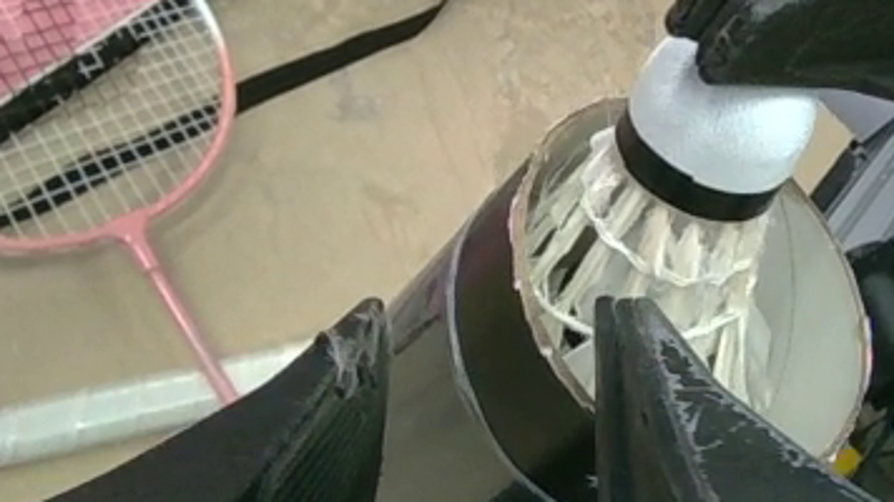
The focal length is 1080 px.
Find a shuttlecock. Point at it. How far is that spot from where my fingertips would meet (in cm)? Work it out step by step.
Where the fingertips would meet: at (514, 321), depth ≈ 14.8 cm
Shuttlecock: at (646, 227), depth ≈ 15.5 cm
Forward = object depth - fingertip depth = 15.5 - 14.8 = 0.7 cm
Right of the fingertips ≈ 1.9 cm
Down from the fingertips ≈ -1.2 cm
Straight-line distance = √(forward² + right² + down²) = √(0.7² + 1.9² + (-1.2)²) = 2.4 cm
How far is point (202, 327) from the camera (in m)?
0.529
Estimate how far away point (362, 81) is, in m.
0.658
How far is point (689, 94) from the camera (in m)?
0.144
